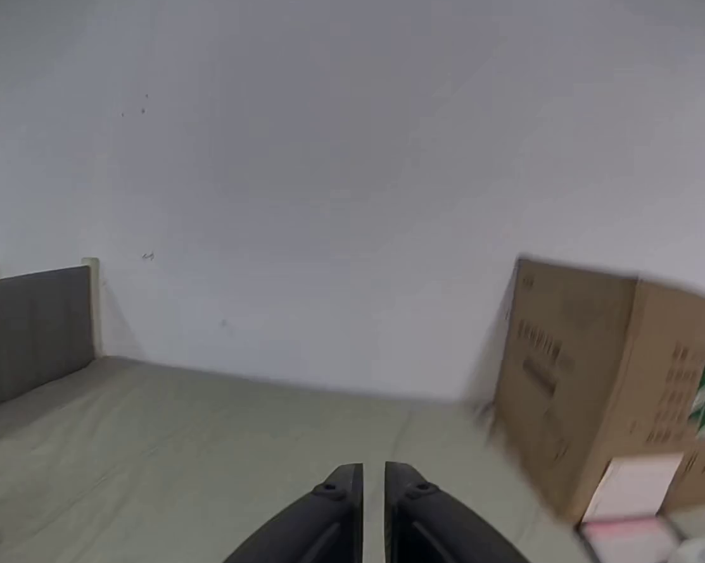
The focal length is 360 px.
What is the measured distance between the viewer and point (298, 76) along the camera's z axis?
1055mm

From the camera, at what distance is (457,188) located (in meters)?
1.054

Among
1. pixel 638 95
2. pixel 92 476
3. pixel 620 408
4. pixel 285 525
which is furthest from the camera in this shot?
pixel 638 95

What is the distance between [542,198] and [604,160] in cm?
29.0

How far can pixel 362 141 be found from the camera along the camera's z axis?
1064 millimetres

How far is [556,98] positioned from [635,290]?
0.832 m

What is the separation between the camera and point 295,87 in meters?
1.061

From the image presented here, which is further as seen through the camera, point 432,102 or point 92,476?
point 432,102

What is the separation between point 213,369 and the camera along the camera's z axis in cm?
117.8

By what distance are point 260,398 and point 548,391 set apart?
0.793m

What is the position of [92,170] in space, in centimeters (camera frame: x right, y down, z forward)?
(-103.0, -46.6, 115.7)

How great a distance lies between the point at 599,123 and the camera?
3.169 ft

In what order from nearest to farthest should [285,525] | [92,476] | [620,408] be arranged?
1. [285,525]
2. [620,408]
3. [92,476]

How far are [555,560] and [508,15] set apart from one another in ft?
4.966

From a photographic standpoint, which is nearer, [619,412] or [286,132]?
[619,412]

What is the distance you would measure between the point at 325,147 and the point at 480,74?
21.86 inches

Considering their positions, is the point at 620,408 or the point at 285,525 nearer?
the point at 285,525

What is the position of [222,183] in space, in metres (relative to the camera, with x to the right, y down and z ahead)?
(-0.425, -0.326, 1.115)

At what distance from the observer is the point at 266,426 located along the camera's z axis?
851mm

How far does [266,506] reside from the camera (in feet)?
1.829

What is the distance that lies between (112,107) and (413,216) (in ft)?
4.076

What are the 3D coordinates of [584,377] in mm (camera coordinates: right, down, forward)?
(451, 177, 585)

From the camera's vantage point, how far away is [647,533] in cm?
43.0
